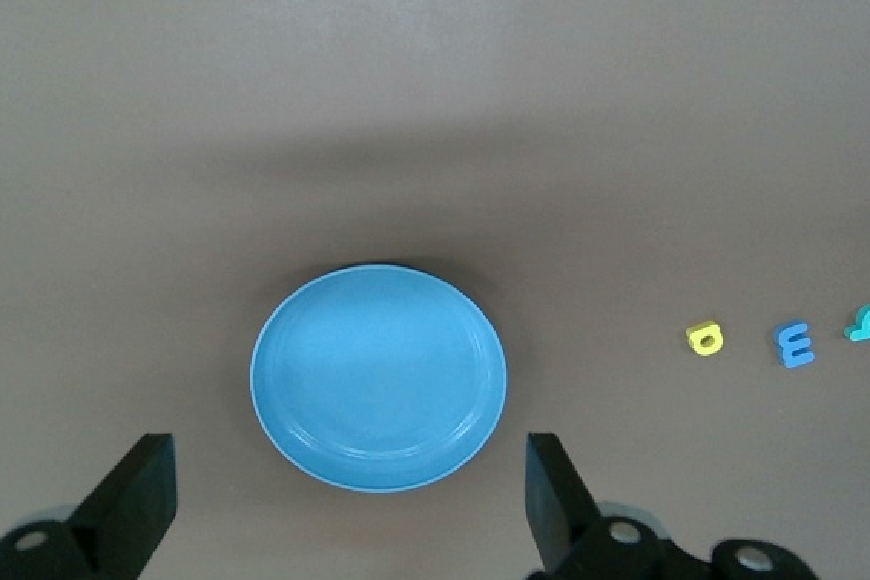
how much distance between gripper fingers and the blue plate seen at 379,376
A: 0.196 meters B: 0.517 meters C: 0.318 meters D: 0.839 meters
C
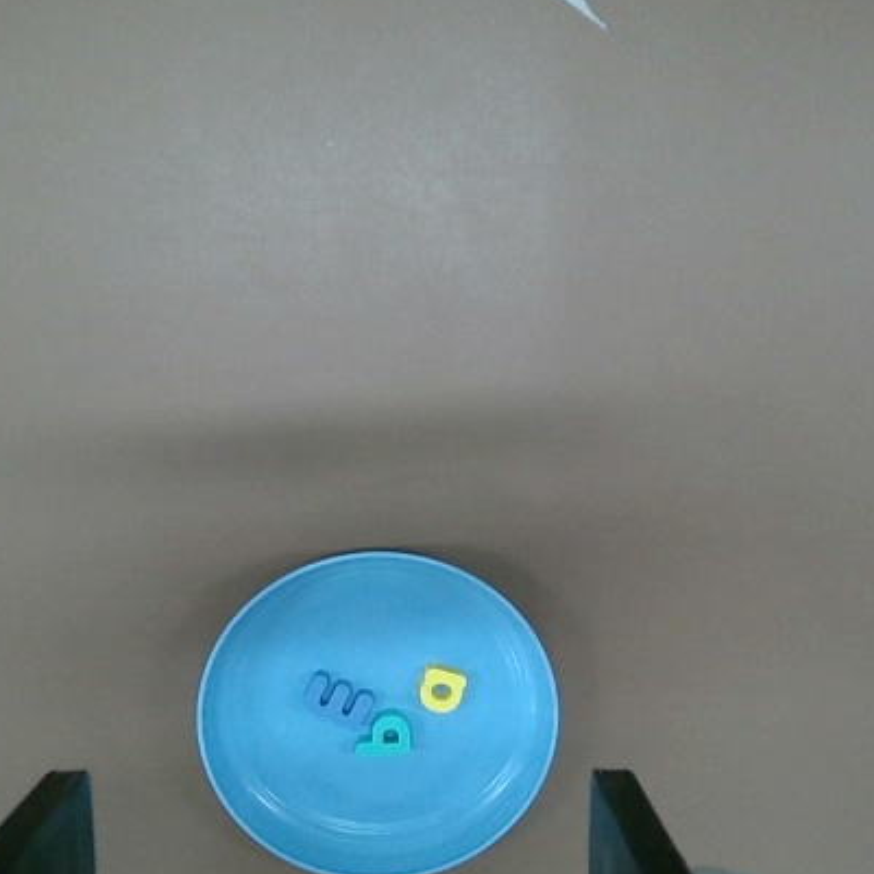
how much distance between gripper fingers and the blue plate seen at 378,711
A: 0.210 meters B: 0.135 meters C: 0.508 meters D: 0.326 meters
D
